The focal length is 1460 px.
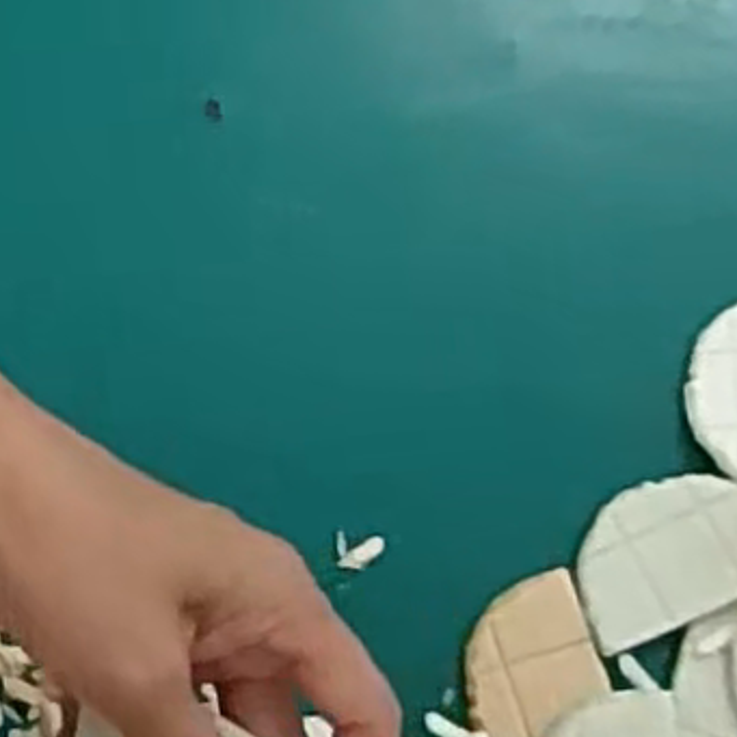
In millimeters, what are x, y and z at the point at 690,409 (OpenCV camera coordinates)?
(102, 13, 482)

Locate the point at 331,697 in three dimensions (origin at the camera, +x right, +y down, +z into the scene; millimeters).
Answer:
(-9, 78, 354)

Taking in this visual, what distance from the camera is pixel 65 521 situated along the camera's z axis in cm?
31.9

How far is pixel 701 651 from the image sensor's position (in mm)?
460

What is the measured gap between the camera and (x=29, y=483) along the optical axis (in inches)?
12.50

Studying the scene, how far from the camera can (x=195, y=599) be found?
335mm

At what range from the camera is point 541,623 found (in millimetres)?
459

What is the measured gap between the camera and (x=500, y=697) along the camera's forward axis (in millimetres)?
451

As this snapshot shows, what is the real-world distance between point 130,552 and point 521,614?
0.172 meters

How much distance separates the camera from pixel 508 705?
1.476ft

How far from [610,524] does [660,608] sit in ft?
0.095

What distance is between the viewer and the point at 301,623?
34.7 centimetres

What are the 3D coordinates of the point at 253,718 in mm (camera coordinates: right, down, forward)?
(-29, 87, 365)

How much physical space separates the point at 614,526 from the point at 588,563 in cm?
1.5

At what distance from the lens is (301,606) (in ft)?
1.138
